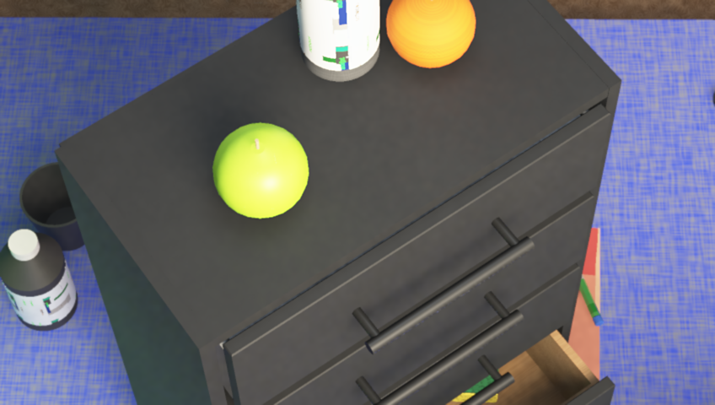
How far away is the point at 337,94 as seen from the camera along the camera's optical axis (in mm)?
1323

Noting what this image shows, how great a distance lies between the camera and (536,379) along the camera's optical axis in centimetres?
175.1

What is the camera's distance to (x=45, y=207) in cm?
199.3

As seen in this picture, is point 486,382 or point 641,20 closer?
point 486,382

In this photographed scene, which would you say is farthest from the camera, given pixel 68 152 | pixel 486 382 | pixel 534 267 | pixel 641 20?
pixel 641 20

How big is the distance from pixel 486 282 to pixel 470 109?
0.181 m

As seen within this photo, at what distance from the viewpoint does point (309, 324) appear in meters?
1.277

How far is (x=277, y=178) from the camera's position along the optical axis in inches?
48.28

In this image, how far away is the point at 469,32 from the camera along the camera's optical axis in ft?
4.265

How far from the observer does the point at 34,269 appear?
184.8cm

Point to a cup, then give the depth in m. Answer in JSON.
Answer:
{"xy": [51, 207], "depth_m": 2.002}

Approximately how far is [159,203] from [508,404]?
578 mm

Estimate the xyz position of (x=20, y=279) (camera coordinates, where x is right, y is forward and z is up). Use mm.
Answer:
(-351, 1852, -80)

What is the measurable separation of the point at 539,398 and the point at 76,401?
50.6cm

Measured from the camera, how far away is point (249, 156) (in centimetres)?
122.7

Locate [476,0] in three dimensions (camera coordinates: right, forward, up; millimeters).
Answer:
(92, 1362, 155)

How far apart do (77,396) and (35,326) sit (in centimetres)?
9.4

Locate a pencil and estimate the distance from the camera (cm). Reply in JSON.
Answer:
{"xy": [590, 303], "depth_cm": 193.6}

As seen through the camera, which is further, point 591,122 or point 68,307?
point 68,307
